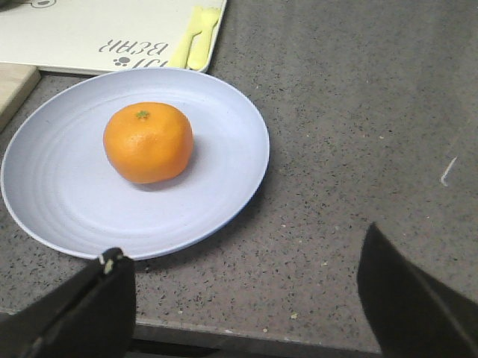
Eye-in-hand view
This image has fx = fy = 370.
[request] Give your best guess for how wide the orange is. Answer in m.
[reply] 0.07 m
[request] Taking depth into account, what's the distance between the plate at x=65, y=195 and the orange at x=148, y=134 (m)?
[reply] 0.10 m
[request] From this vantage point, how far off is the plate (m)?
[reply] 0.33 m
